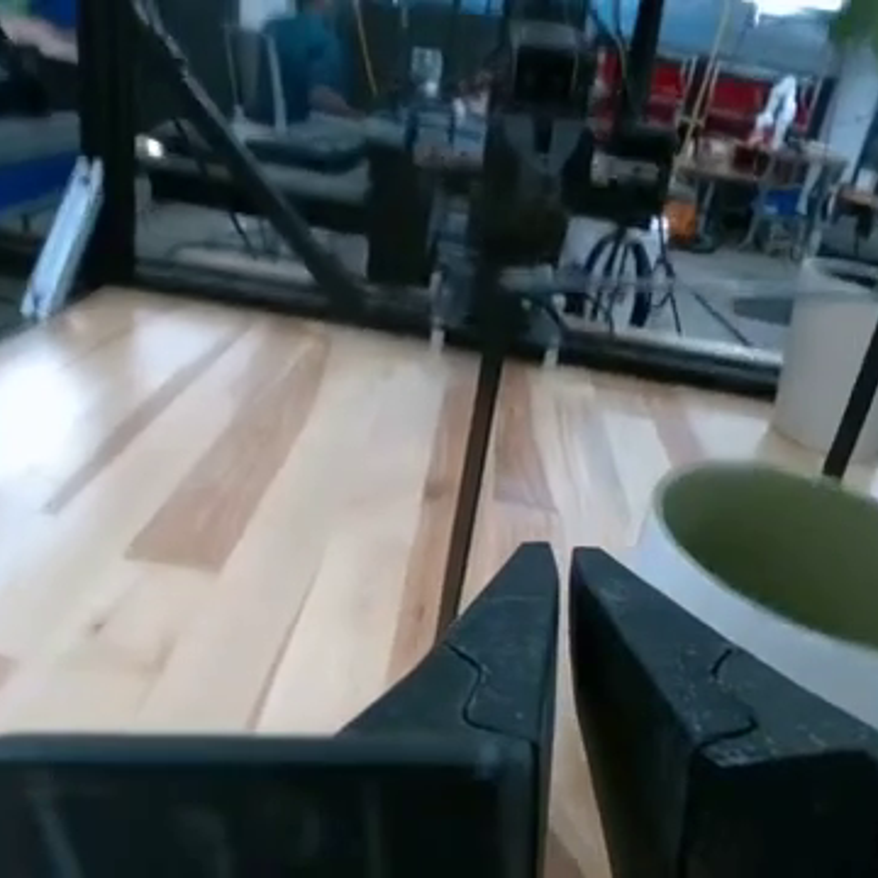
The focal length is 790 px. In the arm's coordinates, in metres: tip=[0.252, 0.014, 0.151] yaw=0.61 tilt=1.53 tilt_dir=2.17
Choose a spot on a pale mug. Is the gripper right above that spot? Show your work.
Pale mug: pixel (823, 586)
Spot straight below the gripper: below the picture
Offset right in the picture ≈ 0.105 m
Offset up in the picture ≈ 0.117 m
Picture right, in the arm's axes = (cos(yaw), sin(yaw)) = (cos(0.61), sin(0.61)) = (0.820, 0.573)
Picture up, in the arm's axes = (-sin(yaw), cos(yaw)) = (-0.573, 0.820)
Move = offset right × picture right + offset up × picture up = 0.105 × (0.820, 0.573) + 0.117 × (-0.573, 0.820) = (0.019, 0.156) m
Target = tip + move = (0.252, 0.014) + (0.019, 0.156) = (0.271, 0.170) m
Length of the move = √(0.019² + 0.156²) = 0.157 m
Lined up (within 0.02 m)? 0.157 ≥ 0.02, so no
